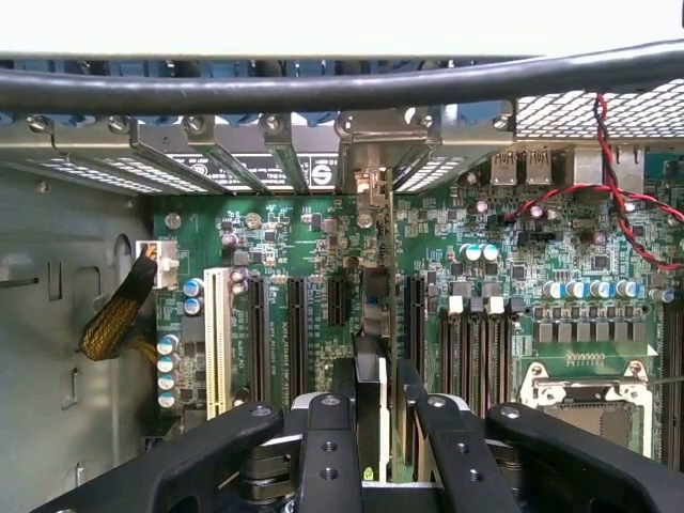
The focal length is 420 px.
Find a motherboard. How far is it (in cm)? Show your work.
Pixel: (535, 310)
Edges: (179, 283), (663, 326)
Size in pixels = √((663 - 179)² + (326 - 283)²) = 486 px
Real size ≈ 26.5 cm
Distance from the camera = focal length × real size / size in pixels = 420 × 26.5 / 486 = 22.9 cm
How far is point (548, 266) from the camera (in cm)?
22.6
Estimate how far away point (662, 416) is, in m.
0.232
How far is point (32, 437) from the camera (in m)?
0.142
